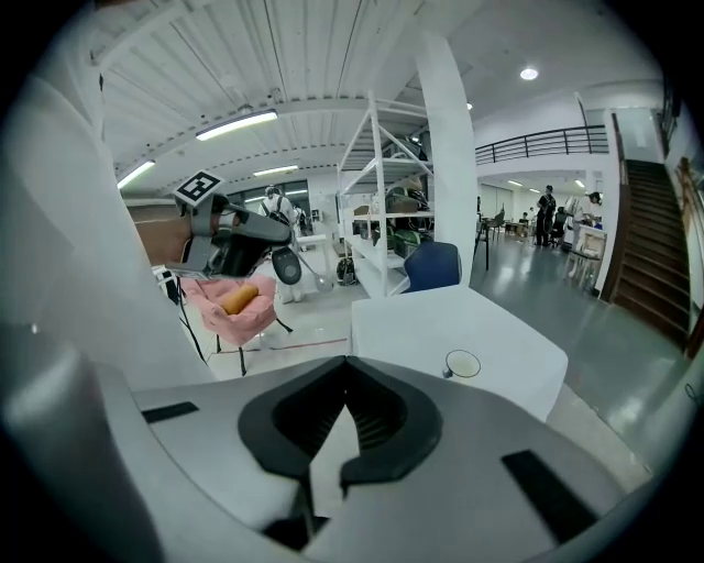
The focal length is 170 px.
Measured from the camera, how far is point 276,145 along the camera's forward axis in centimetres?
300.3

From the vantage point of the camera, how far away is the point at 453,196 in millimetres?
1036

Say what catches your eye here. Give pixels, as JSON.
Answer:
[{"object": "staircase", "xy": [660, 243]}]

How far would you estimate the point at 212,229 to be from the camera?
194 millimetres

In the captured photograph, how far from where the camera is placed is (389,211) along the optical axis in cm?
139.0

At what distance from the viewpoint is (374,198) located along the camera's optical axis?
1.441 m

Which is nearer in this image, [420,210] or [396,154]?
[396,154]

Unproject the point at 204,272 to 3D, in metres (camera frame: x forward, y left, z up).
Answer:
(0.196, 0.217, 0.009)

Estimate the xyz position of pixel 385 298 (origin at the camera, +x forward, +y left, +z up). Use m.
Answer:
(0.796, -0.160, -0.099)

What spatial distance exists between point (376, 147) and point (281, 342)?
1859mm

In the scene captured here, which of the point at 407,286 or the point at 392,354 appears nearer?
the point at 392,354

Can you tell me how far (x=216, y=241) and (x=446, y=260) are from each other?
1226 mm

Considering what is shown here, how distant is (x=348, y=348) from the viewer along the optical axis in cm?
138.6

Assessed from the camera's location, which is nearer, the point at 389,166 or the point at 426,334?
the point at 426,334

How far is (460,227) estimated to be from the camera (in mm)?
1105

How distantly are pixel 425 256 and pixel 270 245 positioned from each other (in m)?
1.173

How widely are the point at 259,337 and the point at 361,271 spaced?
1623 mm

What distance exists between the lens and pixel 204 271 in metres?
0.194
